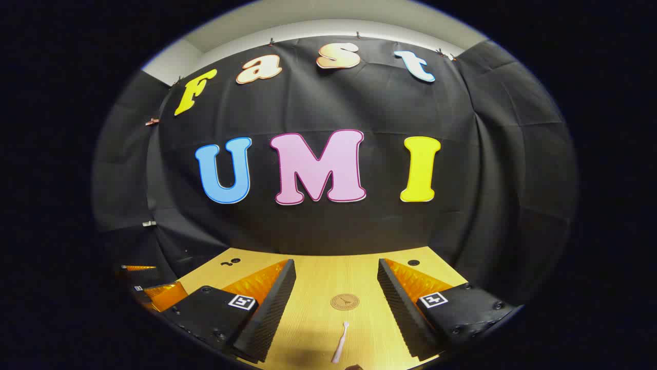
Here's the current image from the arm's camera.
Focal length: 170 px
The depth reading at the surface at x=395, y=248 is 27.3 inches.
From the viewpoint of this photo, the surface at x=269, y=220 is 27.1 inches away.
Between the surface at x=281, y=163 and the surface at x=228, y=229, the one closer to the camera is the surface at x=281, y=163.
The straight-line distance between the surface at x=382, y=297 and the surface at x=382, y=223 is 13.9 inches.
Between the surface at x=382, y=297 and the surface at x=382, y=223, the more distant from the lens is the surface at x=382, y=223.
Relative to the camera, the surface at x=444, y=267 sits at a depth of 18.3 inches.
